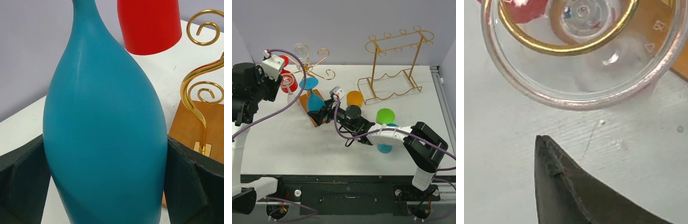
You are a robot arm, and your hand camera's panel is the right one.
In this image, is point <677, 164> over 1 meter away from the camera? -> nope
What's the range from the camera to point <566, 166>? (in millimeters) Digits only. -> 111
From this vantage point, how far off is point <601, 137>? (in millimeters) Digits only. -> 491
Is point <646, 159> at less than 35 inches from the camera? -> yep
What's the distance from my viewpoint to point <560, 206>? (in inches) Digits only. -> 3.6
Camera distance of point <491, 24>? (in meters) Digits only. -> 0.157
